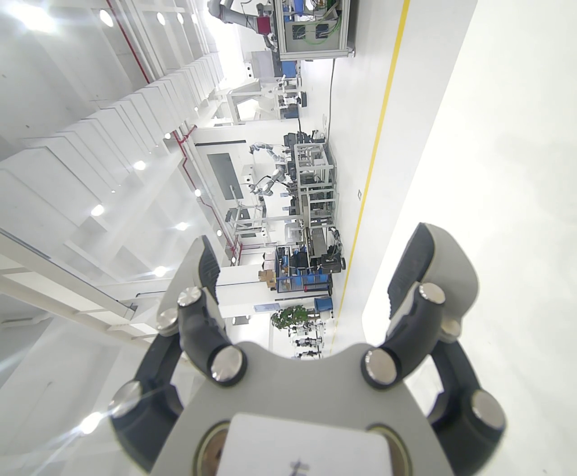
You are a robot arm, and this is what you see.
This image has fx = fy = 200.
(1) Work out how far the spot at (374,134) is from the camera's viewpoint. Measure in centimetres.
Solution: 211.6
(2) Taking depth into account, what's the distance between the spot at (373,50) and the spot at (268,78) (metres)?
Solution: 4.807
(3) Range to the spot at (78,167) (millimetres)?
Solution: 2858
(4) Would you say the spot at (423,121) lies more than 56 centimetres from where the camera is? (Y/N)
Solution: Y.
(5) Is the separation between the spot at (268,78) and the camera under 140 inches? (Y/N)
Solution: N.
